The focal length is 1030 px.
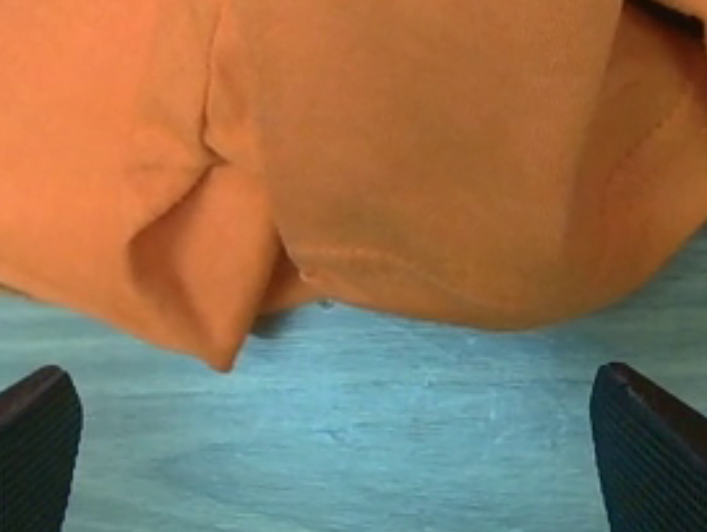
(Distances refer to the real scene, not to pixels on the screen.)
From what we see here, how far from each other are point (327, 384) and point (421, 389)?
2.1 centimetres

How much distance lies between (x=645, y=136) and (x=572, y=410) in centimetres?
6.4

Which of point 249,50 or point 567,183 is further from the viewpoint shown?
point 249,50

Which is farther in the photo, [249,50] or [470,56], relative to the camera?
[249,50]

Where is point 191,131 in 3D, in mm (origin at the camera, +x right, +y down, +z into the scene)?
(-30, -25, 188)

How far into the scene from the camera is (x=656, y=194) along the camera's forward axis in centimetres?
16.3

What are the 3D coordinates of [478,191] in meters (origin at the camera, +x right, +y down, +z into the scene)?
(0.018, -0.011, 0.151)

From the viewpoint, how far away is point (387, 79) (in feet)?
0.48

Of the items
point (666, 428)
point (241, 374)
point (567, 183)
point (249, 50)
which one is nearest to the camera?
point (666, 428)

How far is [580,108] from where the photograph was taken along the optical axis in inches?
5.16

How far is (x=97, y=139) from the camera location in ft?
0.73

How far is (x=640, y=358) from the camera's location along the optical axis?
7.57 inches

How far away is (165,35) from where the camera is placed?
0.645 feet

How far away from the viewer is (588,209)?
153 millimetres

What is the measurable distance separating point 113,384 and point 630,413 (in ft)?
0.46

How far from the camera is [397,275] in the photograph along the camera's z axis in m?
0.18

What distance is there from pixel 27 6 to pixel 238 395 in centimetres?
9.7

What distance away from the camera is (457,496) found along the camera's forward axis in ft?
0.69

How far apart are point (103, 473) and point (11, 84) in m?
0.09

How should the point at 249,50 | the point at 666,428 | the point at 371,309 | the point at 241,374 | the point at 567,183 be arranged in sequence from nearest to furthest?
the point at 666,428 < the point at 567,183 < the point at 249,50 < the point at 371,309 < the point at 241,374

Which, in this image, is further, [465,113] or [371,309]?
[371,309]

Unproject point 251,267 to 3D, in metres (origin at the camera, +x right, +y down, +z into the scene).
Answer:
(-0.020, 0.000, 0.198)

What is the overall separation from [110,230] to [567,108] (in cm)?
11.8
